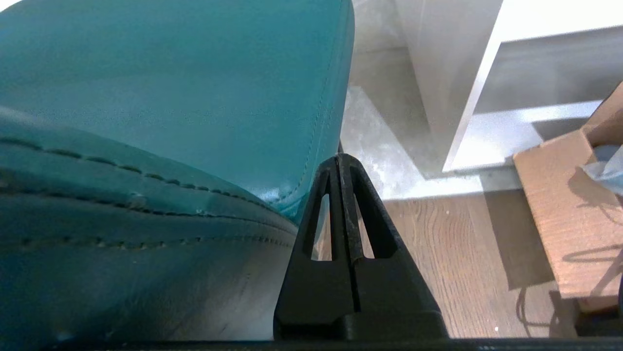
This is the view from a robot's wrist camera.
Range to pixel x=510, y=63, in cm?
About 84.2 cm.
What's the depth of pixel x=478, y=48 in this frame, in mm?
About 529 mm.
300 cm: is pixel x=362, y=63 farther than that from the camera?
No.
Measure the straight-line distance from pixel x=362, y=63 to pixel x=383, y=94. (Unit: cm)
About 16.6 cm.
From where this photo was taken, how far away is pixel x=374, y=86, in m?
About 1.051 m.
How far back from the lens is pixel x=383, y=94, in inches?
About 40.5 in.
